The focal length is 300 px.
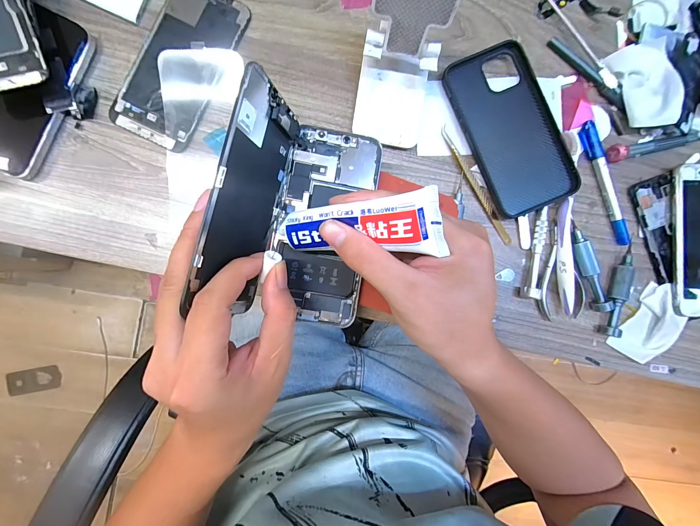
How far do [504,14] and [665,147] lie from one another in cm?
22.6

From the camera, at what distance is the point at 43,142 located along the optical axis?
26.8 centimetres

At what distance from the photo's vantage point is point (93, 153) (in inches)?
10.94

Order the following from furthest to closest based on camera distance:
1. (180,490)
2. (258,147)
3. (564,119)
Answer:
(564,119) > (180,490) > (258,147)

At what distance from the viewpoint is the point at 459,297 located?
18.4 centimetres

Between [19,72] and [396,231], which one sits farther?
[19,72]

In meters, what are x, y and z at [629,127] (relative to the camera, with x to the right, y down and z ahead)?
(0.290, -0.140, 0.312)

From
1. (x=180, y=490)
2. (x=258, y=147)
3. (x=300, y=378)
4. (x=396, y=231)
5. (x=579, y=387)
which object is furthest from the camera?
(x=579, y=387)

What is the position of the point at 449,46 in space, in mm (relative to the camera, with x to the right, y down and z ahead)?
(103, -222, 309)

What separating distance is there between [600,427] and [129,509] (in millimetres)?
1546

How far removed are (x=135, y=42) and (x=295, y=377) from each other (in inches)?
16.08

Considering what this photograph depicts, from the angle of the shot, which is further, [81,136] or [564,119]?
[564,119]

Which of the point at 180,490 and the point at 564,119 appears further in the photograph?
the point at 564,119

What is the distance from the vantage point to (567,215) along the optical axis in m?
0.297

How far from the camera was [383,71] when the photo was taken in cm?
29.4

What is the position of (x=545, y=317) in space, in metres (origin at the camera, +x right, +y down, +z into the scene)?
(0.199, 0.056, 0.306)

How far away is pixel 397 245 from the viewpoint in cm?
18.7

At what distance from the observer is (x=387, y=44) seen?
0.264m

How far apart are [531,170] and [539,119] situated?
0.049 meters

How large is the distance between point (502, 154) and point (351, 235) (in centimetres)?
21.1

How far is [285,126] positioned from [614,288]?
0.356 m

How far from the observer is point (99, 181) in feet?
0.913

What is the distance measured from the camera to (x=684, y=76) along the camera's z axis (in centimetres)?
30.4
